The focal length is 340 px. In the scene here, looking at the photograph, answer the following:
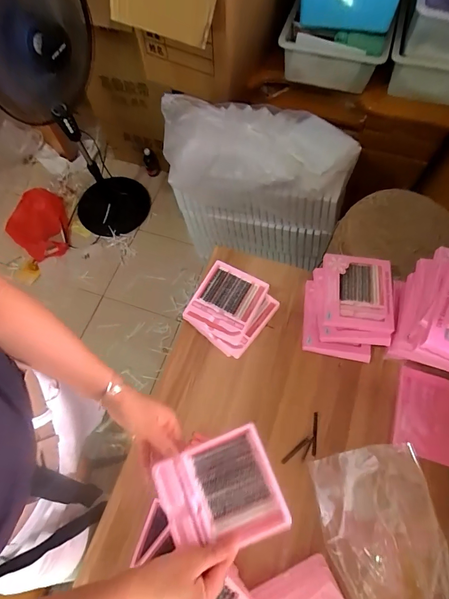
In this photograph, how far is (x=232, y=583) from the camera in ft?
1.69

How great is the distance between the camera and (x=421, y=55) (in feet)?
3.39

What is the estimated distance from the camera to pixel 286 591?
21.37 inches

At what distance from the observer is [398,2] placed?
1.07 meters

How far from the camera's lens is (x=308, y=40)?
98.6 cm

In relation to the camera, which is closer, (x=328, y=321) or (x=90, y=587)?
(x=90, y=587)

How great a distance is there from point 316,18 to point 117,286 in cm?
138.0

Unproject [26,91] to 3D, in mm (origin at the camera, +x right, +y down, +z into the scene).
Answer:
(-701, -736, 1206)

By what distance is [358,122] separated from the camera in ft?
3.85

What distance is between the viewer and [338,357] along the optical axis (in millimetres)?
713

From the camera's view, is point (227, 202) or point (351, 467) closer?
point (351, 467)

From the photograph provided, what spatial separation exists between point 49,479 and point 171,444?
160 mm

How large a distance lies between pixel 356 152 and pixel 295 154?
190 mm

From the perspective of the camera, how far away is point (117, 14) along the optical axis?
924 millimetres

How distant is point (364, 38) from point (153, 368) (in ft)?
4.58

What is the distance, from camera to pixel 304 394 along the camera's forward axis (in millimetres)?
711

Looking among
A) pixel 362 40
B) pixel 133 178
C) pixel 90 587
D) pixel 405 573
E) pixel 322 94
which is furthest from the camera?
pixel 133 178

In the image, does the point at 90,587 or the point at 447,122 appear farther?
the point at 447,122

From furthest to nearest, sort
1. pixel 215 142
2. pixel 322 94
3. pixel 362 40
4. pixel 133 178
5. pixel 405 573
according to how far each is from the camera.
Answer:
1. pixel 133 178
2. pixel 322 94
3. pixel 362 40
4. pixel 215 142
5. pixel 405 573

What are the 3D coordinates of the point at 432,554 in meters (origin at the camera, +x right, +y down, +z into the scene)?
(0.364, 0.446, 0.584)

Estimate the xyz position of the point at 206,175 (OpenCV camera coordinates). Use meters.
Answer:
(-0.052, -0.359, 0.982)

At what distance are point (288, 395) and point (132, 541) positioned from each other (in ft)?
1.29

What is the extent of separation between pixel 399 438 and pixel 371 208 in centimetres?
55.3
